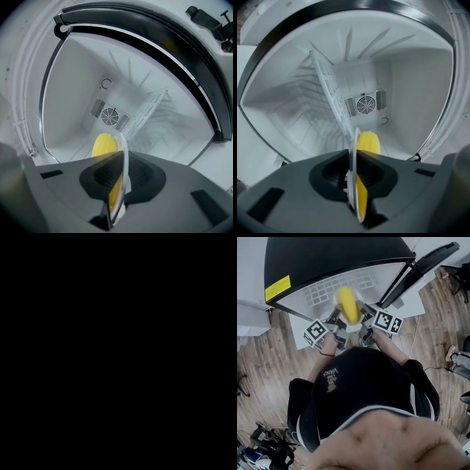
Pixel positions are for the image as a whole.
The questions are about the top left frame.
the point at <90, 66> vs the point at <111, 64> farther: the point at <90, 66>
camera-to-point at <161, 144> distance: 24cm
closer one (the point at <172, 126>, the point at <176, 155>): the point at <176, 155>
the point at <168, 157> depth estimate: 17cm
point-to-point distance the point at <161, 144>–the point at <172, 126>: 9cm
Euclidean distance the point at <168, 157> to the point at <176, 155>: 3cm
the point at <138, 63> distance from viewpoint: 9cm
